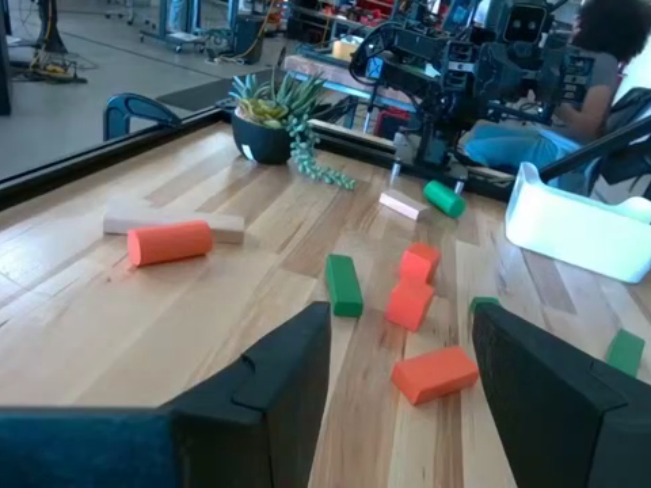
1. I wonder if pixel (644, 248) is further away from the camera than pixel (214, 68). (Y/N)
N
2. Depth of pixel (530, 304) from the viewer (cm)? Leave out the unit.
44.0
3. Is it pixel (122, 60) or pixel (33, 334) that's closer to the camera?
pixel (33, 334)
